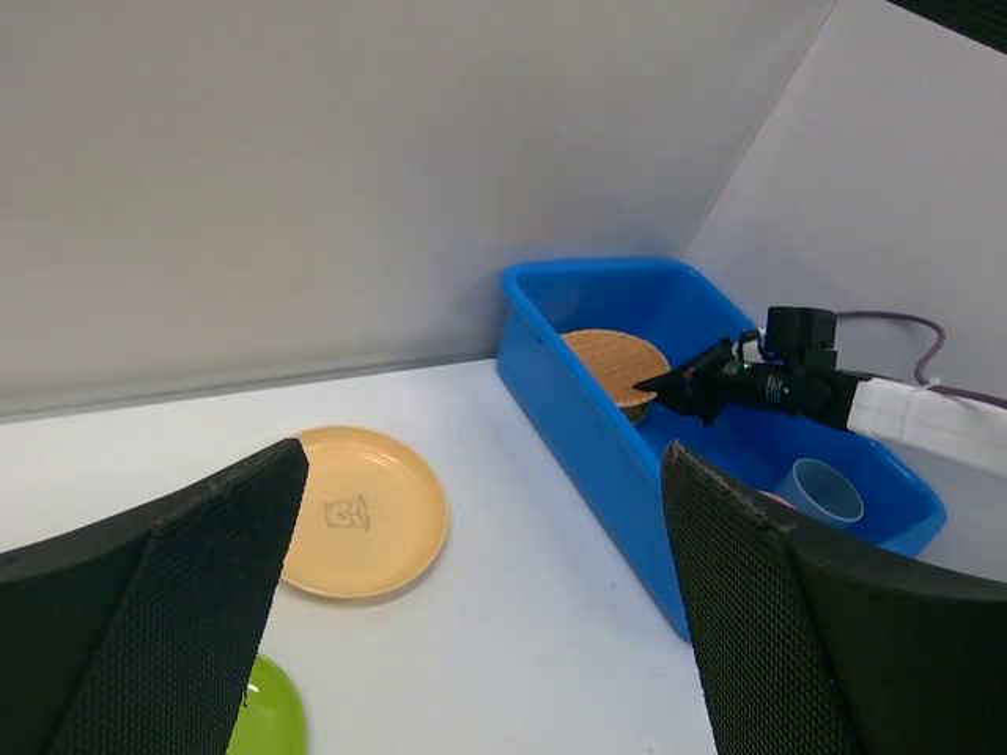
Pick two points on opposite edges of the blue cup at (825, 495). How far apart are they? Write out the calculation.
Real span: about 8.6 cm
Edges: (790, 471), (858, 519)
Span in pixels = sqrt((858 - 790)^2 + (519 - 471)^2) = 83 px
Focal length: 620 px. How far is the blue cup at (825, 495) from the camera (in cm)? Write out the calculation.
Depth = focal length * real span / span in pixels = 620 * 8.6 / 83 = 64.2 cm
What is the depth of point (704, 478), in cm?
11.7
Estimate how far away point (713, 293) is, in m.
0.926
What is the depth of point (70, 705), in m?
0.071
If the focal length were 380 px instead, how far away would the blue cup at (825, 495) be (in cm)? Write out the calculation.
Depth = focal length * real span / span in pixels = 380 * 8.6 / 83 = 39.4 cm
